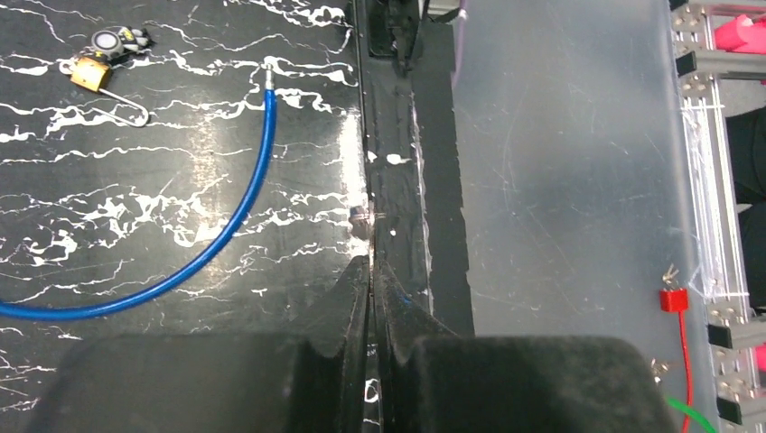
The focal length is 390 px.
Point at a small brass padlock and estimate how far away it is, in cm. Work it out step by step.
Position in the image: (90, 72)
Endpoints: (83, 87), (94, 60)
Span in the image = √((94 − 83)² + (87 − 60)²) = 29 px
Real span ≈ 3.0 cm
Distance = focal length × real span ÷ span in the image = 390 × 3.0 ÷ 29 = 40.3 cm
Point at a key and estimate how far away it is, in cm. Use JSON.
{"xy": [360, 216], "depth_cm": 46.4}
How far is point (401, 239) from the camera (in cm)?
47.7
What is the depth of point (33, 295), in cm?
38.2
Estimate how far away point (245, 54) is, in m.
0.448
